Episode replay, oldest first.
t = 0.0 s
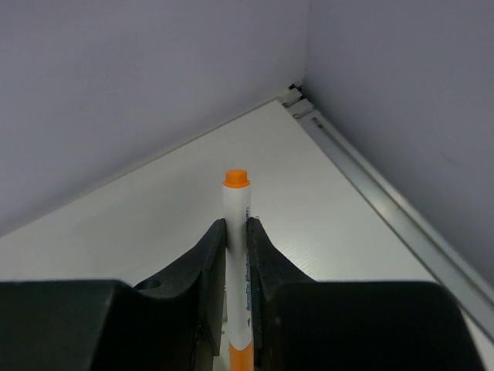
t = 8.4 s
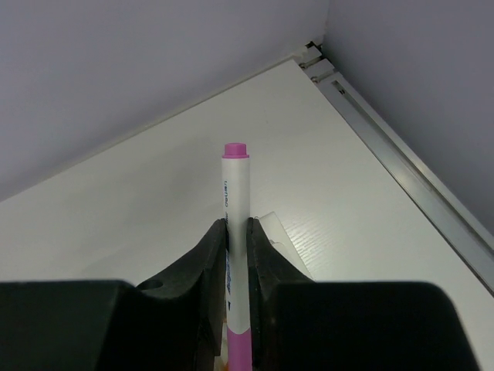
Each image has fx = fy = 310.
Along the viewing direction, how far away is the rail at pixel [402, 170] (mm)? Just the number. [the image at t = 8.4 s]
339
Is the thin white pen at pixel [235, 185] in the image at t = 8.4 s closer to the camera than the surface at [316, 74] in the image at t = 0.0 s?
yes
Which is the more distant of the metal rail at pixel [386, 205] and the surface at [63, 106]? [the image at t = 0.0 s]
metal rail at pixel [386, 205]
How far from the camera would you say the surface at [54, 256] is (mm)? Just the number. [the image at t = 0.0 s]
376
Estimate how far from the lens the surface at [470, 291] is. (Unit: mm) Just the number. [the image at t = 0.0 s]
319
